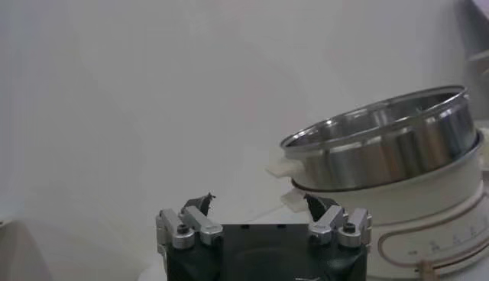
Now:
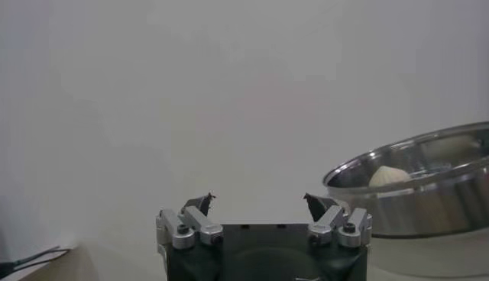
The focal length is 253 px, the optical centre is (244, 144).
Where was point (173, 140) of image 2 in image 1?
[126, 105]
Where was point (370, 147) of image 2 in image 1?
[327, 120]
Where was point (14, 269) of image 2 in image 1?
out of view
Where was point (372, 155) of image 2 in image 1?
[329, 123]
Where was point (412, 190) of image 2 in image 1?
[360, 143]
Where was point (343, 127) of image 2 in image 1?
[302, 99]
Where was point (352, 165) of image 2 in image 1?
[310, 132]
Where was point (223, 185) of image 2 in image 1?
[181, 155]
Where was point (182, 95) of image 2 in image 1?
[137, 57]
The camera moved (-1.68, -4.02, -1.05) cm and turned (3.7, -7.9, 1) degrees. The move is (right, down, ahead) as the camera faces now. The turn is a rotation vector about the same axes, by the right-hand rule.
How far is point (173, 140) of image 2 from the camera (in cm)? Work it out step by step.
Match in image 1: (126, 105)
Lens distortion: small
With the camera's turn undone = (126, 105) rotated by (-3.7, 7.9, -1) degrees = (166, 125)
Parallax in y = 125 - 140 = -15 px
Pixels from centre = 125 - 144 = -19 px
Depth = (focal length * move down - pixels from centre * move ahead) / parallax = (253 * (-4.02) - (-19) * (-1.05)) / (-15) = (-1017.06 - 19.95) / (-15) = -1037.01 / (-15) = 69.1 cm
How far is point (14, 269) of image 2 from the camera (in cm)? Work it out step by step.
Match in image 1: out of view, so can't triangulate
Depth by eye: about 62.6 cm
